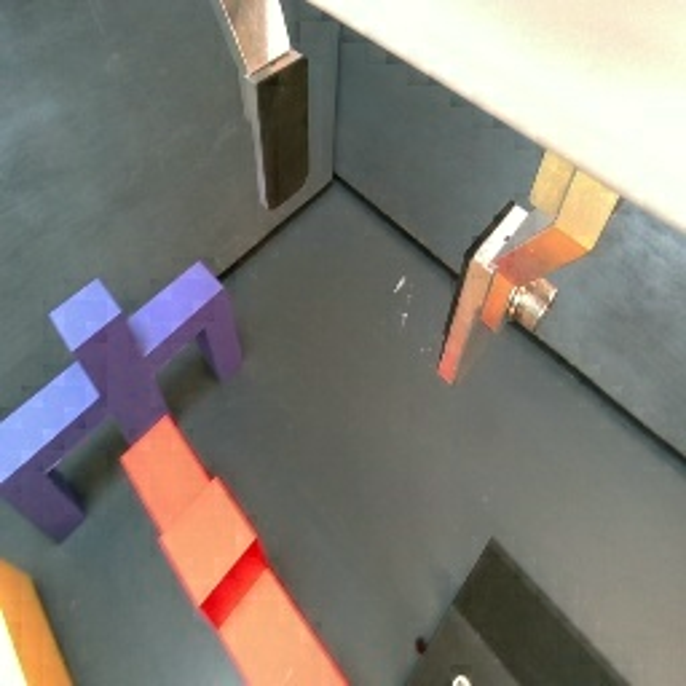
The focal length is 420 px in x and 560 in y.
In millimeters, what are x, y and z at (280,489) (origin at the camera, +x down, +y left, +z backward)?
(75, 38, -294)

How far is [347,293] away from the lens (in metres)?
0.379

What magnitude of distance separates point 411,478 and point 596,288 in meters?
0.181

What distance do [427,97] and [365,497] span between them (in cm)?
28.3

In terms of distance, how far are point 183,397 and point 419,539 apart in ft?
0.638

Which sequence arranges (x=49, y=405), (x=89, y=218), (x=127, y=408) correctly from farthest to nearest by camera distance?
(x=89, y=218)
(x=127, y=408)
(x=49, y=405)

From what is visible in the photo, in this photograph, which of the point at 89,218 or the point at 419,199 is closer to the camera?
the point at 89,218

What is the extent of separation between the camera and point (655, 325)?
29.9cm

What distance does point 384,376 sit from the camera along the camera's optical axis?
33.6cm

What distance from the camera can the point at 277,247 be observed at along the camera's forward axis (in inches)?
16.05

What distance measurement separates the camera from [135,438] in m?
0.288

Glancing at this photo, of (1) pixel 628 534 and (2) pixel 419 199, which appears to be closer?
(1) pixel 628 534

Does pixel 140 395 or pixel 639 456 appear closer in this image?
pixel 140 395

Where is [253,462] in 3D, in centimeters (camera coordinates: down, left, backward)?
(6.3, 5.9, -30.3)

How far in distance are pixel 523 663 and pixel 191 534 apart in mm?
187

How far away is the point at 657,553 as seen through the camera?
0.885 feet

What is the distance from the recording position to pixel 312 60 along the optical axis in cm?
42.7

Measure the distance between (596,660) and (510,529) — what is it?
0.075m

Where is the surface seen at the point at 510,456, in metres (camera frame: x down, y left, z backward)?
(0.060, -0.127, -0.303)

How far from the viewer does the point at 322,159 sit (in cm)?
43.6

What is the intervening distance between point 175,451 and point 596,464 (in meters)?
0.285

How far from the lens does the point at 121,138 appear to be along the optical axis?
33.6 cm

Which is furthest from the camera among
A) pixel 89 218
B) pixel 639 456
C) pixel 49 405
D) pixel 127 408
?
pixel 89 218
